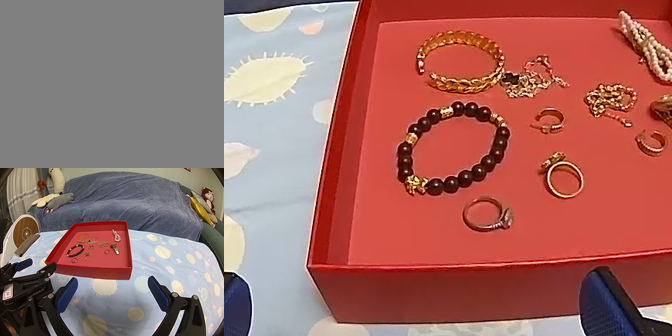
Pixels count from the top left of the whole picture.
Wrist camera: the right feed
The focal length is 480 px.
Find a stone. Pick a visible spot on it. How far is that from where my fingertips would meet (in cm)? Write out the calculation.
Where the fingertips would meet: at (416, 277), depth ≈ 13.1 cm
Stone: at (489, 213), depth ≈ 23.1 cm
Ahead = object depth − fingertip depth = 23.1 − 13.1 = 10.0 cm
Right of the fingertips ≈ 3.5 cm
Down from the fingertips ≈ -0.5 cm
Total distance = √(ahead² + right² + down²) = √(10.0² + 3.5² + (-0.5)²) = 10.6 cm
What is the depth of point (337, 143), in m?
0.21
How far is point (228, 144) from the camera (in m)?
0.27
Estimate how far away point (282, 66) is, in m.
0.33
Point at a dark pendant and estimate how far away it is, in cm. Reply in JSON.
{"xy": [512, 79], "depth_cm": 29.6}
